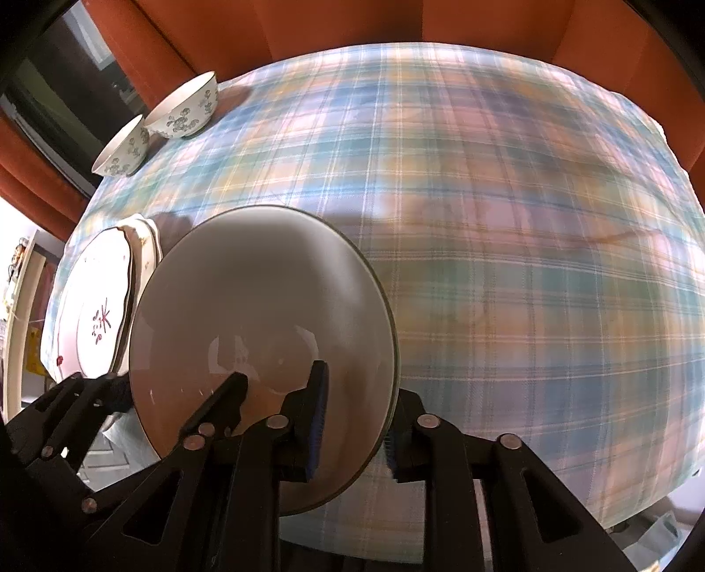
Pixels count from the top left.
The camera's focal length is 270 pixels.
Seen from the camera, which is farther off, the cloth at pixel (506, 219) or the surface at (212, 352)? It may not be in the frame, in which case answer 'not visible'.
the cloth at pixel (506, 219)
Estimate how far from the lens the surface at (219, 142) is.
approx. 26.0 cm
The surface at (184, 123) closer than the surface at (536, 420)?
no
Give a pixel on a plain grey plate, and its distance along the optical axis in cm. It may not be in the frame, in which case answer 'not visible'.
(264, 316), 13.3 cm
